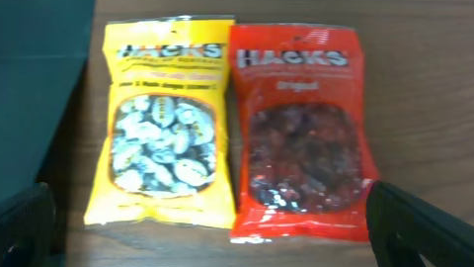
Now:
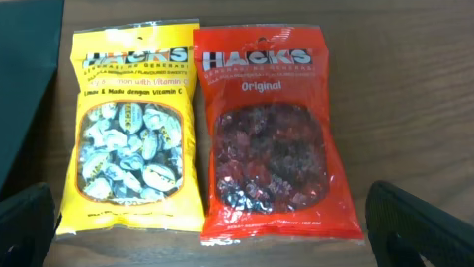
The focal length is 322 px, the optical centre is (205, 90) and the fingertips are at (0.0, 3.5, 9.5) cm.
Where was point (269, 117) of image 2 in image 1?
[303, 117]
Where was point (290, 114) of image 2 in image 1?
[326, 115]
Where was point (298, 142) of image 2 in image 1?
[333, 144]
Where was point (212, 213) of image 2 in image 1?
[243, 210]
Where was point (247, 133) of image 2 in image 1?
[281, 132]
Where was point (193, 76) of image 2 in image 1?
[227, 73]
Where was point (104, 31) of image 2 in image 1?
[137, 23]
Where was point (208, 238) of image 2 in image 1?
[238, 236]
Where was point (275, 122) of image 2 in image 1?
[310, 123]
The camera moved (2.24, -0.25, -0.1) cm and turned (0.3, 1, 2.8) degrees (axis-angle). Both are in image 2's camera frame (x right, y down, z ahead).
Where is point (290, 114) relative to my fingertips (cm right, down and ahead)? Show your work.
In image 1: (326, 115)
Lens distortion: small
Corrected for the turn = (326, 115) rotated by (-0.3, -1, -2.8) degrees = (321, 111)
Disparity in x = 321 − 290 = 31 px
Pixels from centre = 321 − 205 = 116 px
Depth = (focal length × move right − pixels from centre × move ahead) ÷ disparity = (322 × 2.24 − 116 × (-0.1)) ÷ 31 = (721.28 − (-11.6)) ÷ 31 = 732.88 ÷ 31 = 23.6 cm
Right of the camera = (x − centre x) × depth ÷ focal length = (290 − 205) × 23.6 ÷ 322 = 6.2 cm
Down from the camera = (y − centre y) × depth ÷ focal length = (114 − 90) × 23.6 ÷ 322 = 1.8 cm
From the fingertips = (right, down, depth) − fingertips = (6.2, 1.8, 23.6) − (0.0, 3.5, 9.5) = (6.2, -1.7, 14.1) cm
Between the fingers? no
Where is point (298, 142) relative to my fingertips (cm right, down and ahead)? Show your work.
In image 1: (333, 144)
Lens distortion: small
Corrected for the turn = (333, 144) rotated by (-0.3, -1, -2.8) degrees = (329, 139)
Disparity in x = 329 − 298 = 31 px
Pixels from centre = 329 − 205 = 124 px
Depth = (focal length × move right − pixels from centre × move ahead) ÷ disparity = (322 × 2.24 − 124 × (-0.1)) ÷ 31 = (721.28 − (-12.4)) ÷ 31 = 733.68 ÷ 31 = 23.7 cm
Right of the camera = (x − centre x) × depth ÷ focal length = (298 − 205) × 23.7 ÷ 322 = 6.8 cm
Down from the camera = (y − centre y) × depth ÷ focal length = (142 − 90) × 23.7 ÷ 322 = 3.8 cm
From the fingertips = (right, down, depth) − fingertips = (6.8, 3.8, 23.7) − (0.0, 3.5, 9.5) = (6.8, 0.3, 14.2) cm
Between the fingers? no
